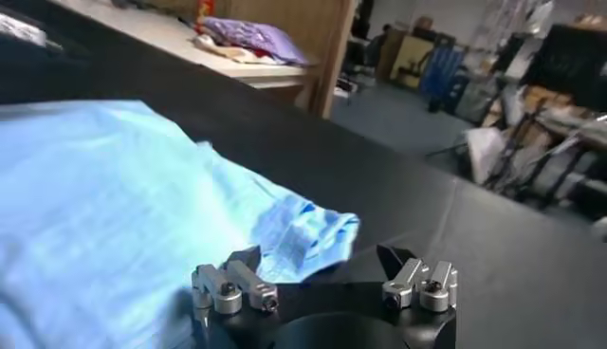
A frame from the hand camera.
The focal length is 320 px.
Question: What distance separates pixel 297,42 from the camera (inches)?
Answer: approx. 55.4 inches

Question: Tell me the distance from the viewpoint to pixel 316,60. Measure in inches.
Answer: approx. 44.2 inches

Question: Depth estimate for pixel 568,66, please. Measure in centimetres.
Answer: approx. 160.0 centimetres

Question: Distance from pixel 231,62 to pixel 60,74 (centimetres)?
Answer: approx. 43.3 centimetres

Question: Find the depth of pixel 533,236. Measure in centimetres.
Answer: approx. 36.1 centimetres

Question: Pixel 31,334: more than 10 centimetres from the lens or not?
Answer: yep

